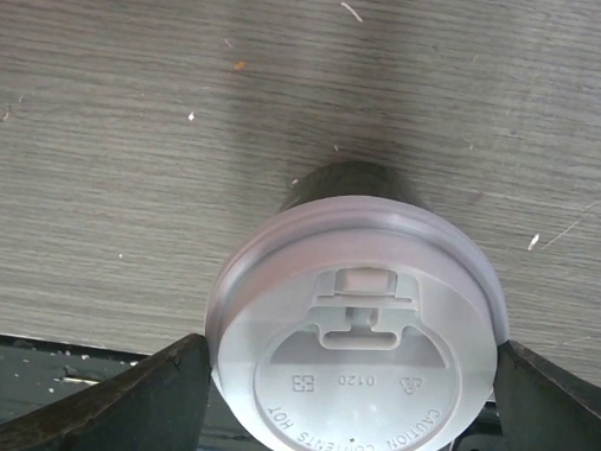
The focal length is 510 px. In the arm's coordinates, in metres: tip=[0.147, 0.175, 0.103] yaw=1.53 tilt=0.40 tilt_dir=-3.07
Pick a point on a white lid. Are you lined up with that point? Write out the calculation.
White lid: at (351, 337)
Going straight down, the gripper lands at: (350, 352)
Offset right in the image ~ 0.001 m
Offset up in the image ~ 0.011 m
Image right, in the arm's axes = (cos(yaw), sin(yaw)) = (cos(1.53), sin(1.53)) = (0.041, 0.999)
Image up, in the arm's axes = (-sin(yaw), cos(yaw)) = (-0.999, 0.041)
Move = offset right * image right + offset up * image up = 0.001 * (0.041, 0.999) + 0.011 * (-0.999, 0.041) = (-0.011, 0.001) m
Target = tip + move = (0.147, 0.175) + (-0.011, 0.001) = (0.136, 0.176) m
Distance to move = sqrt((-0.011)**2 + 0.001**2) = 0.011 m
Lined up (within 0.02 m)? 0.011 < 0.02, so yes
